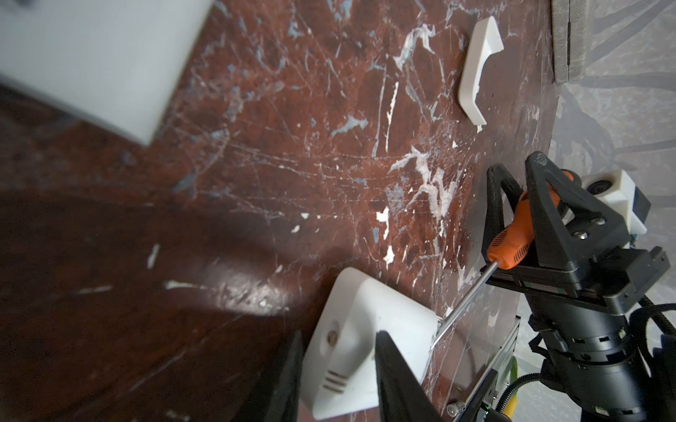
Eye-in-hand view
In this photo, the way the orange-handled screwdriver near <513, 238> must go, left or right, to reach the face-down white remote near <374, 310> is left.
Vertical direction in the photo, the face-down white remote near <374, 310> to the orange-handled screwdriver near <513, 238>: up.
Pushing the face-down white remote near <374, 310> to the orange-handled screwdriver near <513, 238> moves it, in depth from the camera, farther
